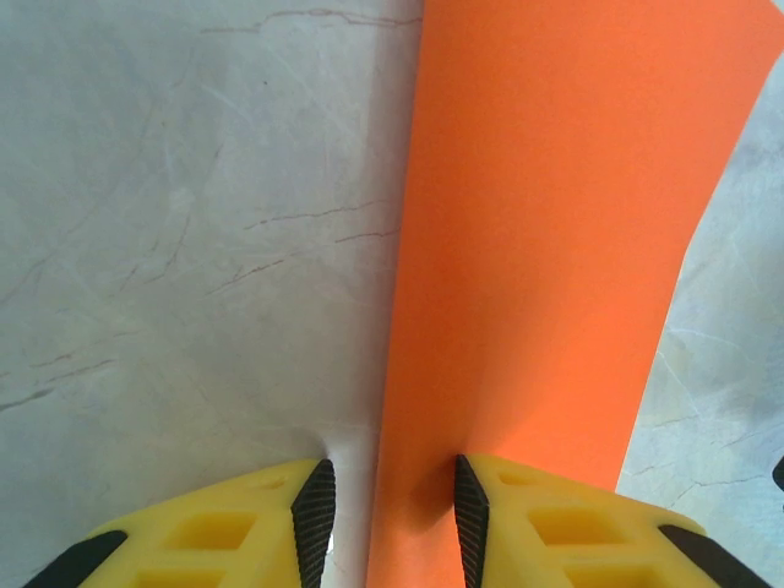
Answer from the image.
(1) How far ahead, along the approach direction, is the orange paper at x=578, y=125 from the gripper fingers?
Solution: 2.7 centimetres from the fingertips.
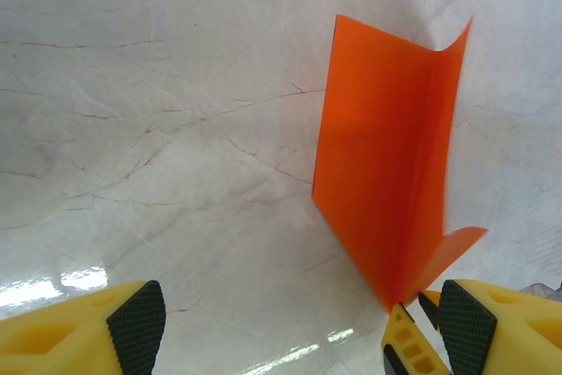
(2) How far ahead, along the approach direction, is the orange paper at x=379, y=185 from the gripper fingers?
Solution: 13.7 centimetres from the fingertips.
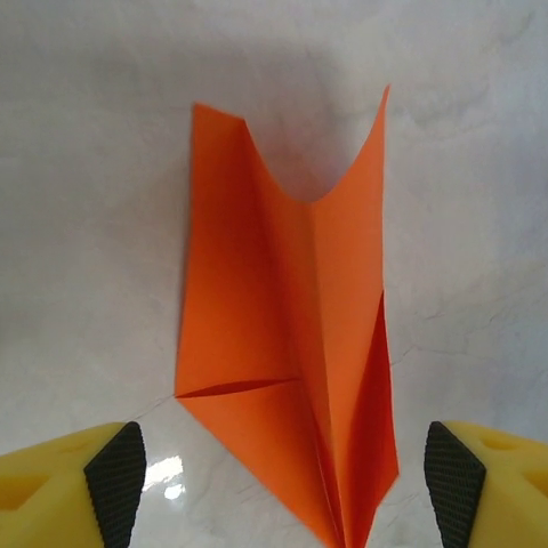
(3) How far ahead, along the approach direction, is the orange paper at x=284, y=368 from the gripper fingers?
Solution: 7.6 centimetres from the fingertips.
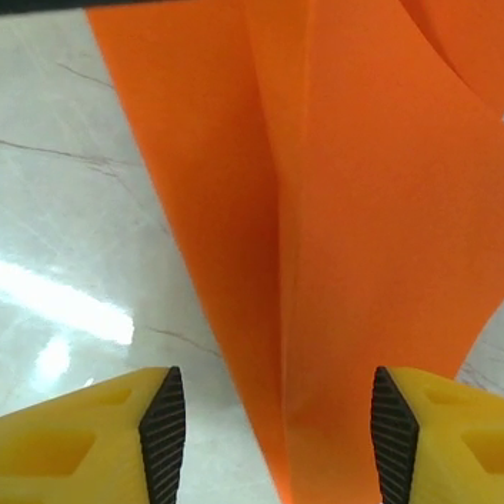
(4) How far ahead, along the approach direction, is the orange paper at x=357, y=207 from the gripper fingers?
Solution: 2.9 centimetres from the fingertips.
